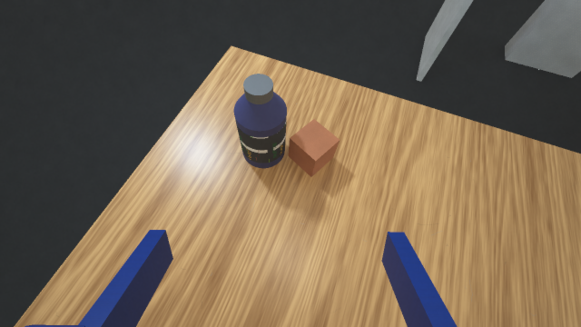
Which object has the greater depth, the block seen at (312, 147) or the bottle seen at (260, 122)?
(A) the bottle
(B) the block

(B)

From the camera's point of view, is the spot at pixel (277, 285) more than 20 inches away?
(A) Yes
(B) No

(B)

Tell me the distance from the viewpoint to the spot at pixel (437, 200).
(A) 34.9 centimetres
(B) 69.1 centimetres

(A)

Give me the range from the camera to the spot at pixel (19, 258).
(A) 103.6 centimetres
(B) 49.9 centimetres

(A)

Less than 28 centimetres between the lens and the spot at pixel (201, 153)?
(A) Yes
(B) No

(B)

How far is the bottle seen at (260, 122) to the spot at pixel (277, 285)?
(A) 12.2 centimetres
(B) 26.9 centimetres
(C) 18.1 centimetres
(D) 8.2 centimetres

(C)

